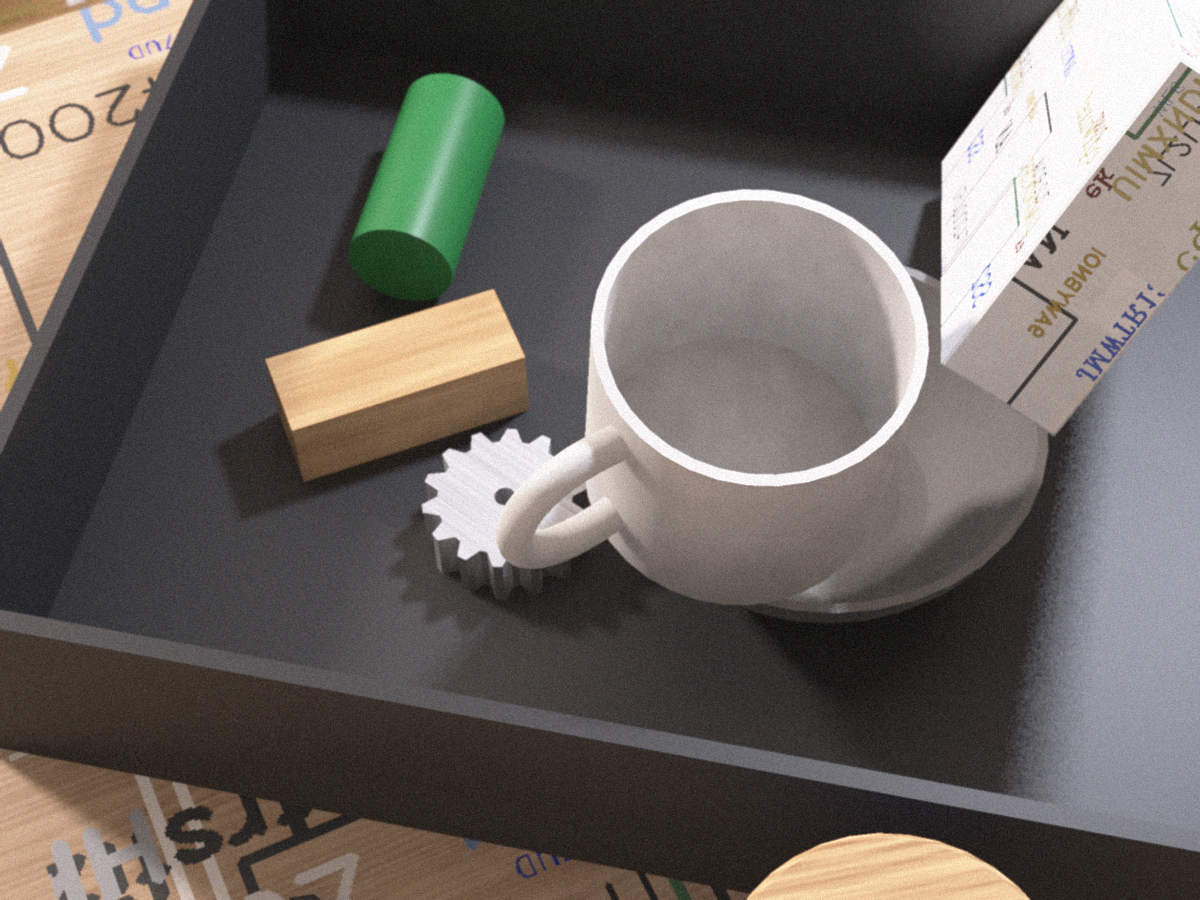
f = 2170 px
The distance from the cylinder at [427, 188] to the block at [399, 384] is 7.5 centimeters.
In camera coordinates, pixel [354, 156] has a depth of 76.3 centimeters.
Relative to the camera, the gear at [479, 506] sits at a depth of 65.3 centimeters.
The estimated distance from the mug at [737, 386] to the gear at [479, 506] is 8.8 centimeters.
